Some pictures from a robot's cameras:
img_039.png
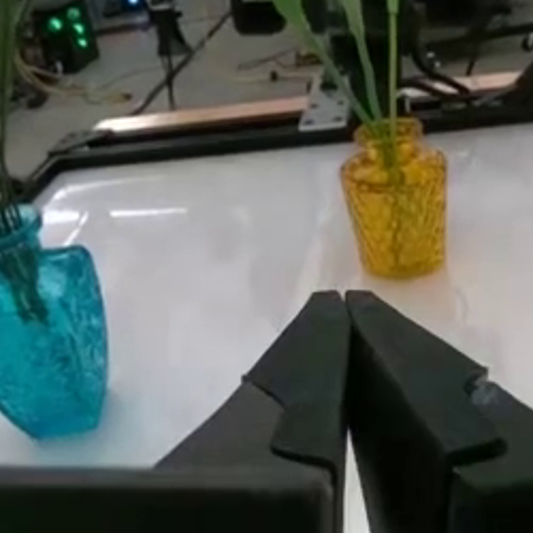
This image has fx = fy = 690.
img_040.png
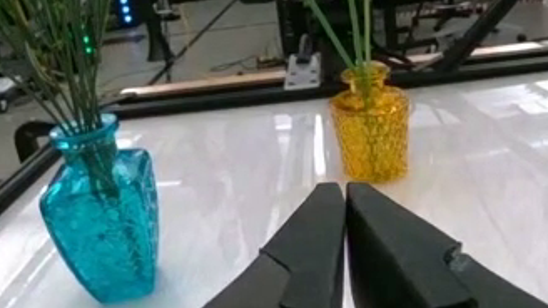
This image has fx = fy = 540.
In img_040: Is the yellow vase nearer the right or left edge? Right
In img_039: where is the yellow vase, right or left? Right
